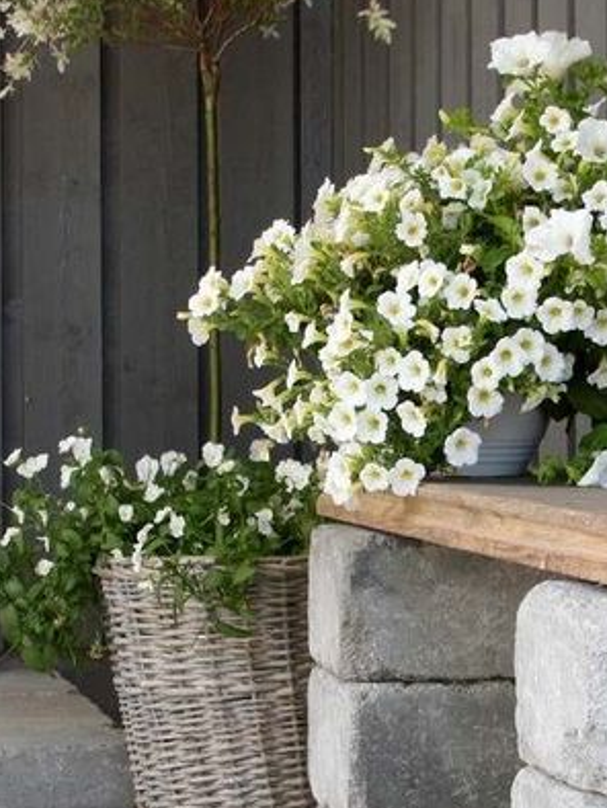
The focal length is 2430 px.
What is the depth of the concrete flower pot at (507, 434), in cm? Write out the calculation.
Opposite edges: (514, 398), (480, 480)
Physical span ≈ 13.1 cm
Span in the image = √((514 − 480)² + (480 − 398)²) = 89 px
Distance from the camera = focal length × physical span ÷ span in the image = 2430 × 13.1 ÷ 89 = 357.7 cm
